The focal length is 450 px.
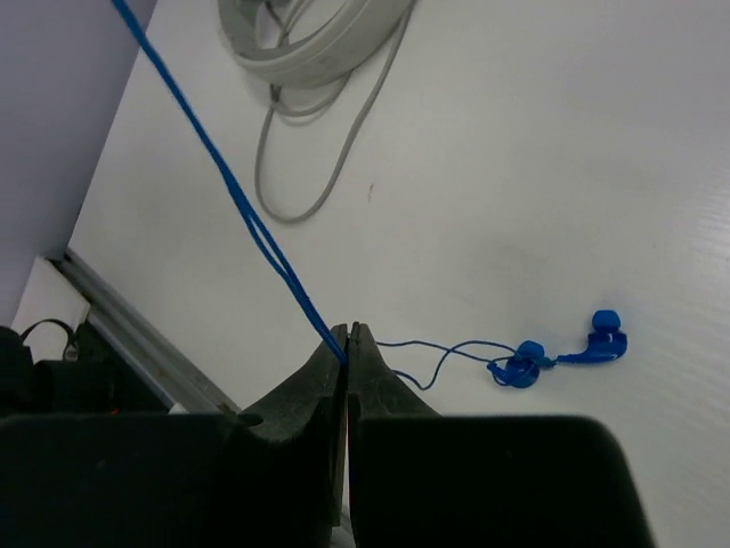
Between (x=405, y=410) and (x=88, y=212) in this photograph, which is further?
(x=88, y=212)

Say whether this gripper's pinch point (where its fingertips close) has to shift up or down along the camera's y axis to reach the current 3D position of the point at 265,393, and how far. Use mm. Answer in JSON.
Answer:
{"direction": "down", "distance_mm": 66}

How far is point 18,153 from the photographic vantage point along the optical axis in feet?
1.825

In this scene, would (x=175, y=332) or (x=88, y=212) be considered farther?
(x=88, y=212)

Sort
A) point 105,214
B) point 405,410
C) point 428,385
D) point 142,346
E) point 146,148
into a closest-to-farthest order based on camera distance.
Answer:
point 405,410, point 428,385, point 142,346, point 146,148, point 105,214

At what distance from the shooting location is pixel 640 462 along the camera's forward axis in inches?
7.70

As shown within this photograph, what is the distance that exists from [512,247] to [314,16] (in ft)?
0.883

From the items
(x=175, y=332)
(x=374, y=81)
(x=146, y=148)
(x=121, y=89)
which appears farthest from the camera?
(x=121, y=89)

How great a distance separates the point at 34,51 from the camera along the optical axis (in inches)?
21.08

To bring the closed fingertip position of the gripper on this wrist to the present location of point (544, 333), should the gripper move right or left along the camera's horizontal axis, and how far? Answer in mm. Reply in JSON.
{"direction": "right", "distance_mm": 95}

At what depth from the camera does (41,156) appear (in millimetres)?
575

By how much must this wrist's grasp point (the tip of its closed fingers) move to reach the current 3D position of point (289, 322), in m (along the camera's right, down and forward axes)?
(-0.052, 0.014, 0.180)

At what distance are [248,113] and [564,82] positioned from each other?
269 mm

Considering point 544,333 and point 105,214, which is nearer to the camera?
point 544,333

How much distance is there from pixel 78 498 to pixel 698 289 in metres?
0.232

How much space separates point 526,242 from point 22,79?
620 mm

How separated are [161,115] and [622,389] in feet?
1.650

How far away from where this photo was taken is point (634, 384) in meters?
0.202

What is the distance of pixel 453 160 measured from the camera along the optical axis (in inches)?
10.82

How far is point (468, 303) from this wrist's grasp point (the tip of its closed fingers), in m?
0.122

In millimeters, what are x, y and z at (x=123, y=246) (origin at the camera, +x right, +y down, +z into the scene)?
(-268, -34, 492)

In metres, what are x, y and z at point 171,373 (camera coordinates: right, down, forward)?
(-0.176, 0.087, 0.404)

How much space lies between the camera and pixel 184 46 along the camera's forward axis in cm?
49.0

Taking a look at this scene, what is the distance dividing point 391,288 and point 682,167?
0.163 meters

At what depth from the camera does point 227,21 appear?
0.366 metres

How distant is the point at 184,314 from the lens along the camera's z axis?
15.97 inches

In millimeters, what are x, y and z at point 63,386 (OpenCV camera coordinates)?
(-267, 96, 391)
